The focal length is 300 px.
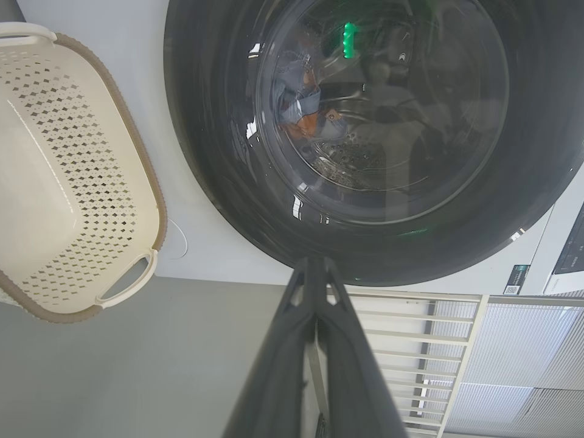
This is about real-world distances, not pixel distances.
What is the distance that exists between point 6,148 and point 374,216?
0.480 metres

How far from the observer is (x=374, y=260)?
0.420 metres

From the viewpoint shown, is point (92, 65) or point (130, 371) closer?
point (92, 65)

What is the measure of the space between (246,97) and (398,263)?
0.297 metres

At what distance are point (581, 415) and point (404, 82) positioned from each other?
3.903 feet

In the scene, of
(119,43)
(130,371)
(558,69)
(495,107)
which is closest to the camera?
(558,69)

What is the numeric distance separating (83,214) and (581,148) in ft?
2.108

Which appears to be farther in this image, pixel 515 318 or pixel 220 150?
pixel 515 318

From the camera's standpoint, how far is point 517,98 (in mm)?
278

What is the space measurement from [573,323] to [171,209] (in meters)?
0.911

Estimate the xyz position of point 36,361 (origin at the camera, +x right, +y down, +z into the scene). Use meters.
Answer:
(-0.341, 0.191, 0.426)

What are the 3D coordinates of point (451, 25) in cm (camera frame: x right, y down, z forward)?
(16.5, -20.1, 28.8)

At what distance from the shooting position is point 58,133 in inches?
16.82

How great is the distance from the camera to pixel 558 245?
38.8cm

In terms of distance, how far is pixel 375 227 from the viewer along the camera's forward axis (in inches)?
16.30

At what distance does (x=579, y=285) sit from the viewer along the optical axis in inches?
16.79

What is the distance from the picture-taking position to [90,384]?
0.506 meters

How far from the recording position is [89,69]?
362mm

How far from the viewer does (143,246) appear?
1.511 feet

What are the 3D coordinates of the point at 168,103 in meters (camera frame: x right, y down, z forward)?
(-0.148, -0.139, 0.371)

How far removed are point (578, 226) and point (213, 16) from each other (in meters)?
0.523

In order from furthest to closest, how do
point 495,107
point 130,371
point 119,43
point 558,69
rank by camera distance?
point 130,371 → point 119,43 → point 495,107 → point 558,69

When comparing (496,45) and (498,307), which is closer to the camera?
(496,45)
